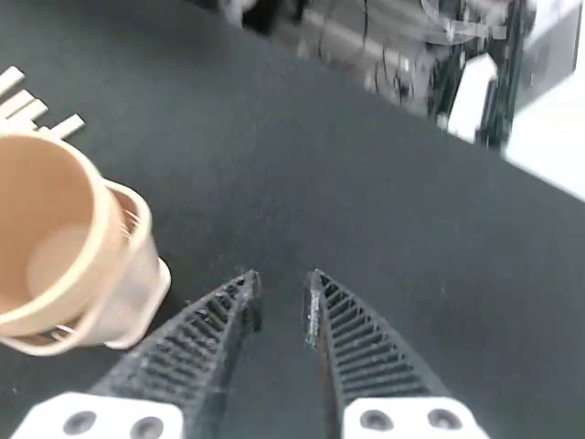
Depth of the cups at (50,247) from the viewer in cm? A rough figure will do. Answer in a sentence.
Along the camera's viewing axis, the cups at (50,247) is 21 centimeters out.
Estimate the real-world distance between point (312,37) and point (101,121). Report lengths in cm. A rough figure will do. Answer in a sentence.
Measured point to point, point (312,37) and point (101,121) are 86 centimeters apart.
